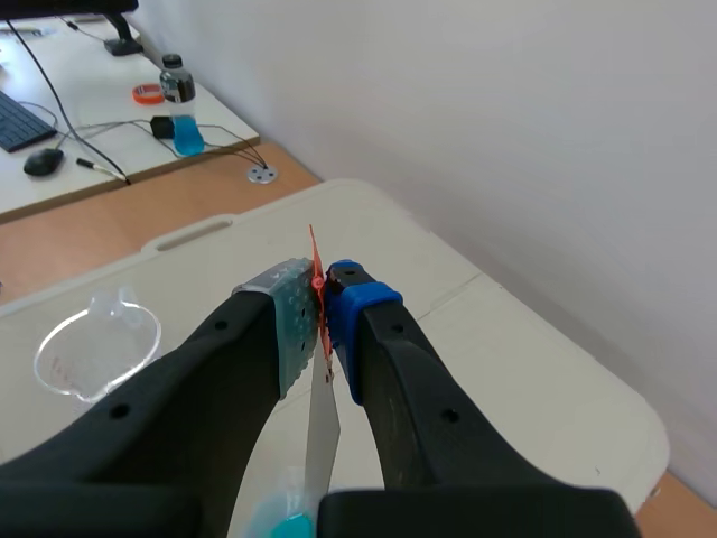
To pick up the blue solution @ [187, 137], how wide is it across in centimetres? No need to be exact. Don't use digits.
six centimetres
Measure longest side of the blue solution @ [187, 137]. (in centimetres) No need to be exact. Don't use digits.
nine centimetres
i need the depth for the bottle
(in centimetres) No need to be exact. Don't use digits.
ninety-two centimetres
